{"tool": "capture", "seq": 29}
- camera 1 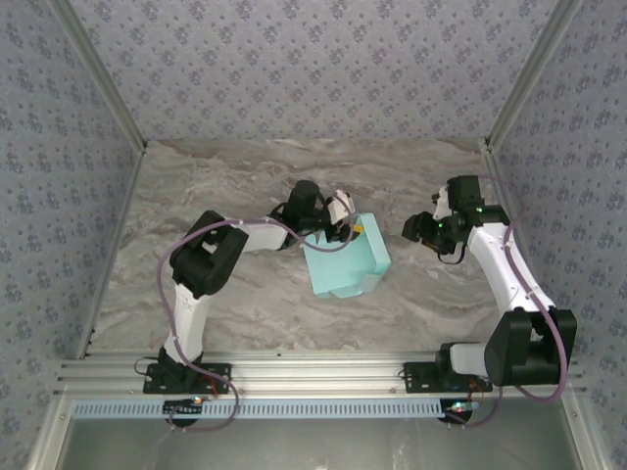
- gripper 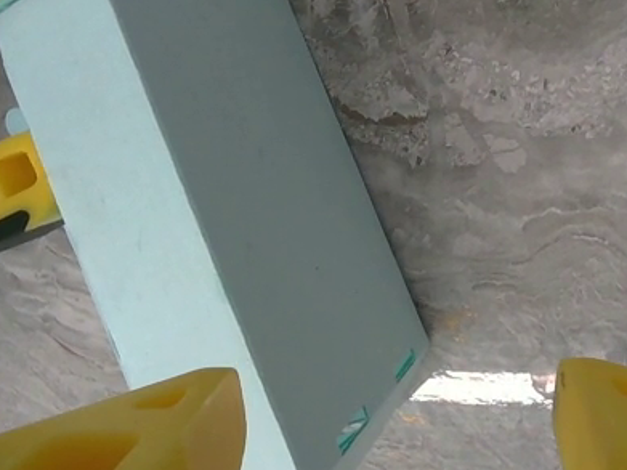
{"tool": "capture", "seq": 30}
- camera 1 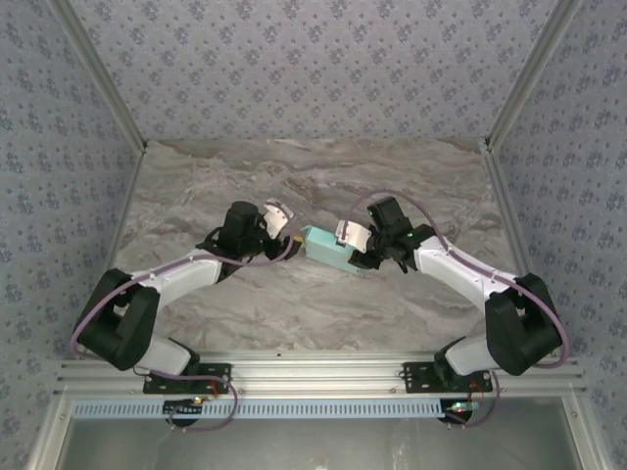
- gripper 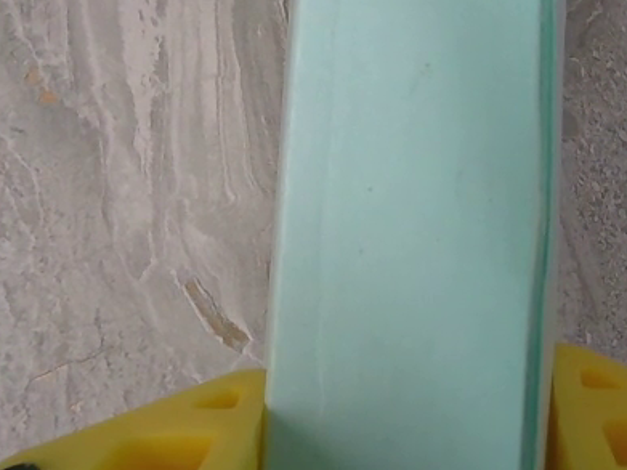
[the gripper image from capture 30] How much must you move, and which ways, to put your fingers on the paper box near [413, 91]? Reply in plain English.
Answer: To land the fingertips on the paper box near [413, 91], translate the gripper 0.2 centimetres to the right, 4.4 centimetres up and 1.0 centimetres forward.
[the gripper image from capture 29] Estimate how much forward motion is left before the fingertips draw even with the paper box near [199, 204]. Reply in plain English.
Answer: Counting only the direction the gripper points, the paper box near [199, 204] is ahead of the jaw tips by 6.8 centimetres.
